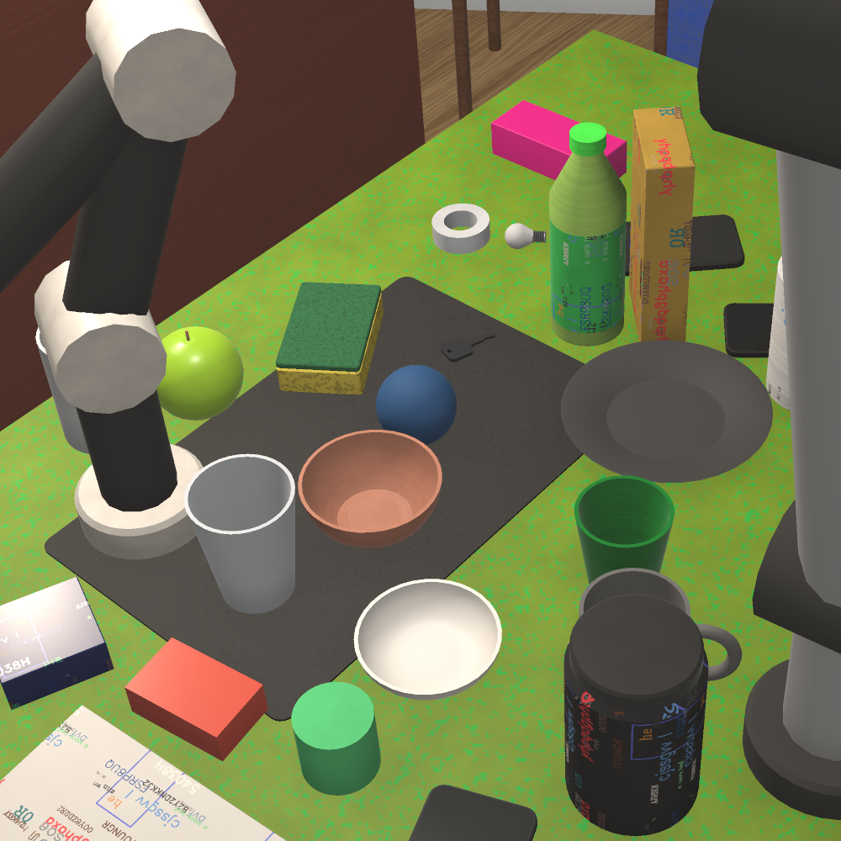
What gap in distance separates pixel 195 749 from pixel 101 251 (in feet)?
1.161

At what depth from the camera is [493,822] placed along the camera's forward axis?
3.538 ft

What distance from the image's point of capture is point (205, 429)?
1.387m

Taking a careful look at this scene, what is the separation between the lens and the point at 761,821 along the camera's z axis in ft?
3.524

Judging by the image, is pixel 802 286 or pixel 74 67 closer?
pixel 802 286

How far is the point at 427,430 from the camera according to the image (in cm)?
131.6

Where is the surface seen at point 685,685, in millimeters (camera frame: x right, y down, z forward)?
(159, 159, 979)

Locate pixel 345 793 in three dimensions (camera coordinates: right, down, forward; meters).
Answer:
(-0.051, 0.254, 1.110)

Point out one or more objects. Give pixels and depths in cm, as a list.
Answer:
- bowl [428,638]: 119.8 cm
- cup [240,505]: 123.7 cm

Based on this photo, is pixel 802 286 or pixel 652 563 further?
pixel 652 563

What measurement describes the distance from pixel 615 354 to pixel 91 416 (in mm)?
456

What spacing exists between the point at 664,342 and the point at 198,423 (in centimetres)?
40.7

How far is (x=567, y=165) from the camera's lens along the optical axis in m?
1.340

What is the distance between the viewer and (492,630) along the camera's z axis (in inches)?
46.49

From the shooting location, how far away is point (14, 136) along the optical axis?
5.418ft

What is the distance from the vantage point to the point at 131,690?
1.151 metres

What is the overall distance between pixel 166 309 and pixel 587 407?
0.733 m

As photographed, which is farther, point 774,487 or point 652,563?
point 774,487
